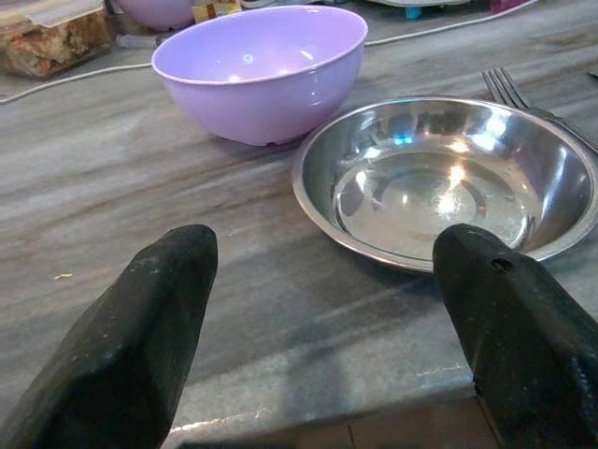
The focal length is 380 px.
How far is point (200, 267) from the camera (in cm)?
8.8
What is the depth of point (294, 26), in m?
0.290
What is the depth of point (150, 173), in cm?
25.9
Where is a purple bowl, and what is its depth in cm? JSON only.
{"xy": [260, 65], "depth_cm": 29.6}
